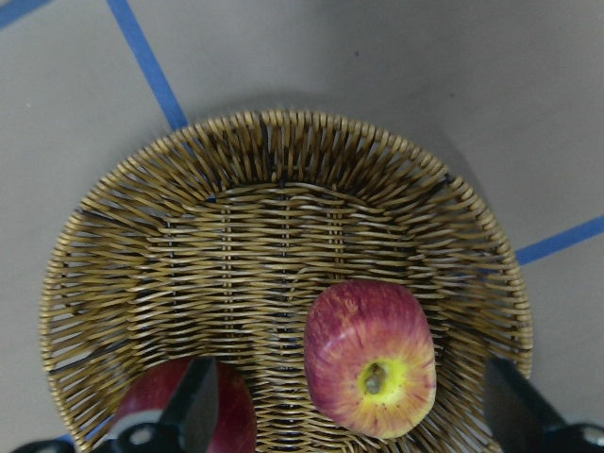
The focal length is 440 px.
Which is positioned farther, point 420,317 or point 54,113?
point 54,113

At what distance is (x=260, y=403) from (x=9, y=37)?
0.246 meters

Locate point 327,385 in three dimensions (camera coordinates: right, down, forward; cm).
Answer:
(0.8, 7.3, 20.2)

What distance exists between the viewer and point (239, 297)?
0.836 feet

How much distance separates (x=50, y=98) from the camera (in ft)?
0.769

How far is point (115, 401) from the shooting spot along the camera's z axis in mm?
250

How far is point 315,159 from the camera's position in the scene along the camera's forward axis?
221mm

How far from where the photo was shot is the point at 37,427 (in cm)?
29.2

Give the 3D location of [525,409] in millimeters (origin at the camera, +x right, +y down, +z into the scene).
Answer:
(54, 46, 111)

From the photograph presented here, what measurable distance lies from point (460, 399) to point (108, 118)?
25.4 centimetres

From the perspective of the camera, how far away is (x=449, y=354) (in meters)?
0.259

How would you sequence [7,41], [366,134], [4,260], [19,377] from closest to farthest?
[366,134] → [7,41] → [4,260] → [19,377]

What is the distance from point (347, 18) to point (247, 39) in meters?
0.052

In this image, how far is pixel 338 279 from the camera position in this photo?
0.252 meters

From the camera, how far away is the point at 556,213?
9.87 inches

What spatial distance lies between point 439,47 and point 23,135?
228 millimetres

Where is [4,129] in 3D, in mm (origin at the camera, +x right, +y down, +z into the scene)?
(-167, -53, 238)

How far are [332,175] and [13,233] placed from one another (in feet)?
0.617

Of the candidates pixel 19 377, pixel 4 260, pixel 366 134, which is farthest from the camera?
pixel 19 377

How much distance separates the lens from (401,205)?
0.232 m

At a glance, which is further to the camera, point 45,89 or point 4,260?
point 4,260

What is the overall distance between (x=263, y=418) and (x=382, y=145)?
18.4 cm
